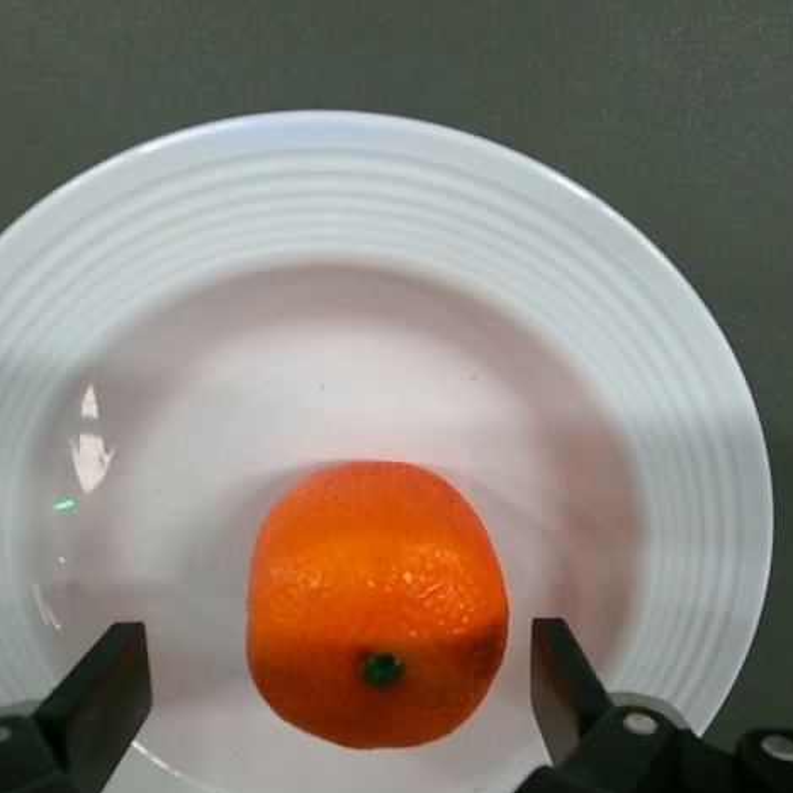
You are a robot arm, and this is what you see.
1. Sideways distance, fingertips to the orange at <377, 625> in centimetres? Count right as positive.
0.9
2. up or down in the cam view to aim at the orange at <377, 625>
up
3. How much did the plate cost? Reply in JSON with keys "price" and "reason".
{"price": null, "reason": "The photo doesn't show what the plate cost."}
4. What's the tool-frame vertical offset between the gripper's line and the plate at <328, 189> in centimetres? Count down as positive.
-11.3
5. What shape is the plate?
Round, with a ridged rim
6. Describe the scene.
An orange citrus fruit with a green stem end sits on a glossy white plate with ridged rings around its rim. The plate rests on a dark grey-green surface. Two dark gripper fingers reach in from the bottom, one on each side of the fruit.
